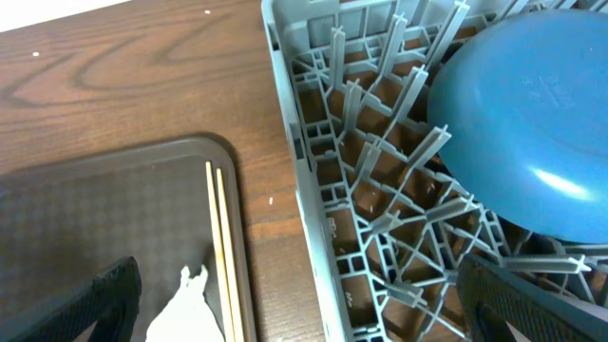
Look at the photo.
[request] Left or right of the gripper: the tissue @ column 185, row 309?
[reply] From the hand's current position, the tissue @ column 185, row 309 is to the left.
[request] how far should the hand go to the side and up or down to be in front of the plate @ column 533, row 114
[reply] Depth aside, aligning with the plate @ column 533, row 114 needs a move of 161 mm to the right and 18 mm up.
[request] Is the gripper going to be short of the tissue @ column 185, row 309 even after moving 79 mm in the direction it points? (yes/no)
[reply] Yes
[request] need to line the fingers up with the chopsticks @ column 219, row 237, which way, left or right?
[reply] To center on the chopsticks @ column 219, row 237, the arm must translate left.
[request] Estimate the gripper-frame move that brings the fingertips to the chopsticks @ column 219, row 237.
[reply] Measured from the fingertips in gripper coordinates, the chopsticks @ column 219, row 237 lie 80 mm to the left, 115 mm down and 174 mm forward.
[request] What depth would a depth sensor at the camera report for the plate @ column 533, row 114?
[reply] From the lens, the plate @ column 533, row 114 is about 213 mm away.
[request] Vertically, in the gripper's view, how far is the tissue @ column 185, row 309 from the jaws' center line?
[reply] From the hand camera's perspective, the tissue @ column 185, row 309 is offset from the gripper centerline by 167 mm down.
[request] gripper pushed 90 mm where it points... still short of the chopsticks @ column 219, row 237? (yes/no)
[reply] Yes
